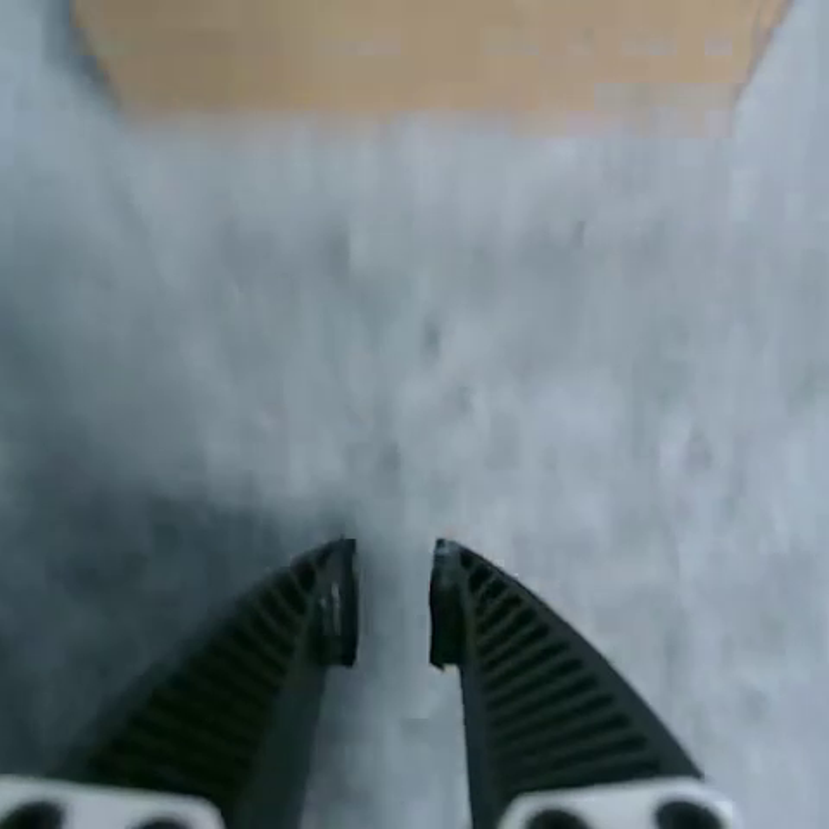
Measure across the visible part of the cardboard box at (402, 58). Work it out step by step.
True span ≈ 15.2 cm
Edges: (97, 58), (757, 58)
Span in pixels = 757 - 97 = 660 px
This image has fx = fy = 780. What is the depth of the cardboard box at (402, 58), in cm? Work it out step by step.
Depth = focal length * true span / span in pixels = 780 * 15.2 / 660 = 18.0 cm
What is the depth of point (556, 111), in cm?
20.0
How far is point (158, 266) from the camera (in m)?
0.185
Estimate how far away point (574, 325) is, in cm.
17.8
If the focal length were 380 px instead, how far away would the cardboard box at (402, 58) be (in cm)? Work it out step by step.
Depth = focal length * true span / span in pixels = 380 * 15.2 / 660 = 8.8 cm
